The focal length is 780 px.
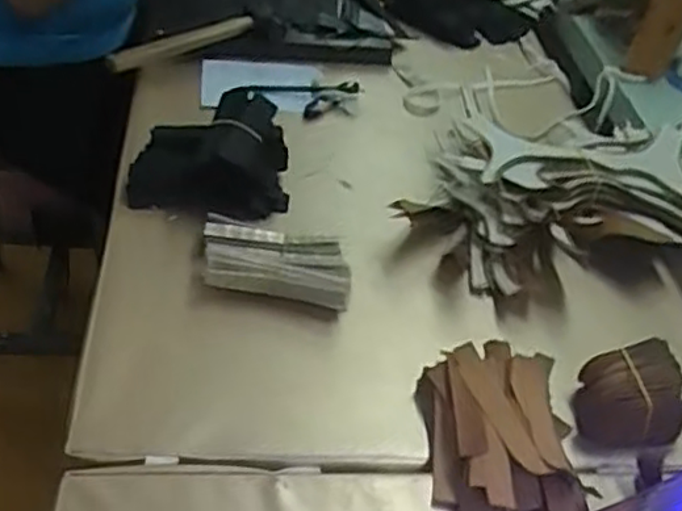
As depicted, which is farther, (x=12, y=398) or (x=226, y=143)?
(x=12, y=398)

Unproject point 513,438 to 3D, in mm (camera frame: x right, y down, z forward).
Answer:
(113, 120, 524)

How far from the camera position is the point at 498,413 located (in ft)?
1.771

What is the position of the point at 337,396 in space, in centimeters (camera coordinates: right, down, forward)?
(-0.3, 10.2, 56.9)

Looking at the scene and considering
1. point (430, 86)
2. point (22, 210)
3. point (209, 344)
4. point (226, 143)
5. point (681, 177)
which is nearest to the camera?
point (209, 344)

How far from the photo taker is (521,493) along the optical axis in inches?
19.71

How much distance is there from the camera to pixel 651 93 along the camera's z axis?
92.6 centimetres

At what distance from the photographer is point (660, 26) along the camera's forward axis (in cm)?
87.4

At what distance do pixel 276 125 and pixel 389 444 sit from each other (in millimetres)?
327

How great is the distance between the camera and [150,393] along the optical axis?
0.551 m

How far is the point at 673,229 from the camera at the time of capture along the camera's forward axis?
71.6cm

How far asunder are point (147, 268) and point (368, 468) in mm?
252

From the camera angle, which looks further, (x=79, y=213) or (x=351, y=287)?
(x=79, y=213)

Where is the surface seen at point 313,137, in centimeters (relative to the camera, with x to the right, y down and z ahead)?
(-2.8, -11.8, 78.3)

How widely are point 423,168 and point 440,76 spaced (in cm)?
16.3

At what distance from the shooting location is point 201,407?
21.65 inches

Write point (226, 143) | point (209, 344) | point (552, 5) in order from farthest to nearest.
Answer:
1. point (552, 5)
2. point (226, 143)
3. point (209, 344)

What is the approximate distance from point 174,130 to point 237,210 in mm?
113

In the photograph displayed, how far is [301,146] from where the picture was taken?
2.479ft

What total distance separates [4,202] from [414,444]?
891mm

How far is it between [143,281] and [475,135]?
13.69 inches

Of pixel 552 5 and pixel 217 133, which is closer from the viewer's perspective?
pixel 217 133

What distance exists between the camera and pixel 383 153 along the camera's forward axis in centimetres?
78.9
